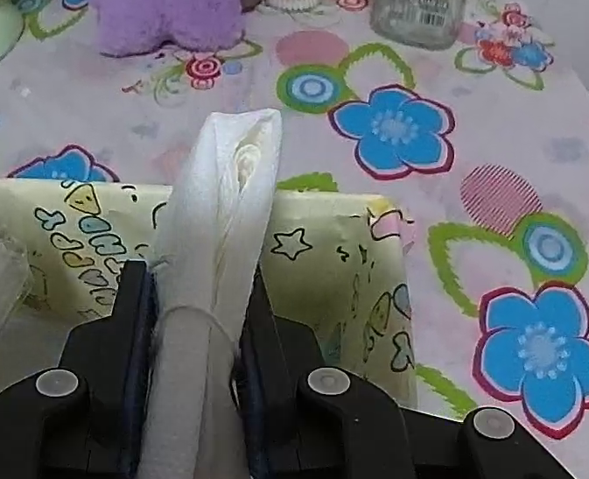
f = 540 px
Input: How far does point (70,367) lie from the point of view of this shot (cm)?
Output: 8.4 centimeters
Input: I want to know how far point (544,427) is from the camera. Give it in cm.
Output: 22.6 centimeters
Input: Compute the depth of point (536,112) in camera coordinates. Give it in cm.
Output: 36.5 centimeters
